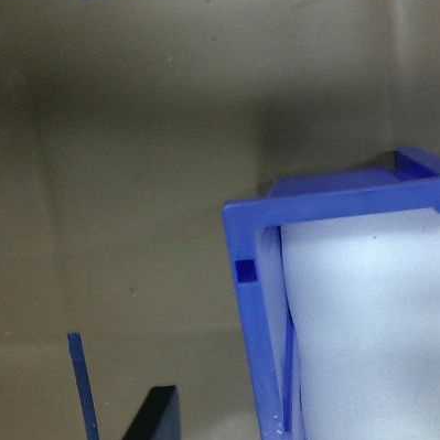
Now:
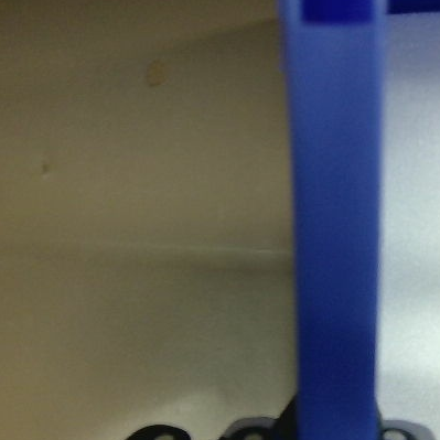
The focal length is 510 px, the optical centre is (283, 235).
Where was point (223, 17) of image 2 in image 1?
[216, 197]
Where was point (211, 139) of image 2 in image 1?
[219, 262]
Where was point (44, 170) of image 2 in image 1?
[129, 291]
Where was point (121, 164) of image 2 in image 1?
[171, 282]
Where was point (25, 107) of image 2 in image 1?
[115, 258]
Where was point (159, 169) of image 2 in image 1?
[192, 282]
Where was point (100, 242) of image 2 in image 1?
[164, 327]
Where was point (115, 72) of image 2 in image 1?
[161, 233]
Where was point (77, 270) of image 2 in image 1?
[153, 345]
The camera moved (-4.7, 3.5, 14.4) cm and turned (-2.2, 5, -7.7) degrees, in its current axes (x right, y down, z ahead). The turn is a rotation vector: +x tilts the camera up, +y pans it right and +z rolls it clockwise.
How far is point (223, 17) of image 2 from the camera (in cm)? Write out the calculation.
Match in image 1: (216, 197)
Lens distortion: small
Without the rotation = (216, 197) rotated by (2.2, -5, 7.7) degrees = (177, 165)
Shift in y = 165 - 17 = 148 px
Pixels from centre = 165 - 235 = -70 px
Depth = (focal length · move down - pixels from centre · move ahead) / shift = (510 · 3.5 - (-70) · 14.4) / 148 = (1785 - (-1008)) / 148 = 2793 / 148 = 18.9 cm
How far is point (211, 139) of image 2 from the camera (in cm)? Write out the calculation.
Match in image 1: (219, 262)
Lens distortion: small
Without the rotation = (219, 262) rotated by (2.2, -5, 7.7) degrees = (172, 231)
Shift in y = 231 - 139 = 92 px
Pixels from centre = 231 - 235 = -4 px
Depth = (focal length · move down - pixels from centre · move ahead) / shift = (510 · 3.5 - (-4) · 14.4) / 92 = (1785 - (-57.6)) / 92 = 1842.6 / 92 = 20.0 cm
